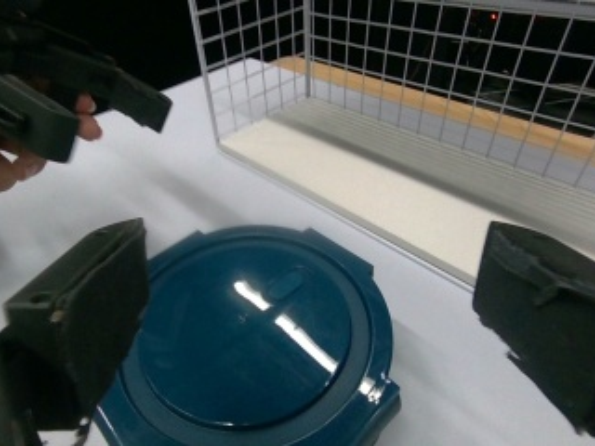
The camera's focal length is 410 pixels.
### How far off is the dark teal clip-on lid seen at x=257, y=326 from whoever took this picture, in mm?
201

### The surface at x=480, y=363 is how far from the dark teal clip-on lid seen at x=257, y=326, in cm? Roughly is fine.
15

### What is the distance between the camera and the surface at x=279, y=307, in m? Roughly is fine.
0.21

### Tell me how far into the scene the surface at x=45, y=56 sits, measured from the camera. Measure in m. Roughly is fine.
0.22

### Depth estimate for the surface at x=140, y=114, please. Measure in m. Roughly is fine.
0.26

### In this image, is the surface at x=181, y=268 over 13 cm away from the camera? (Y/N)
Y

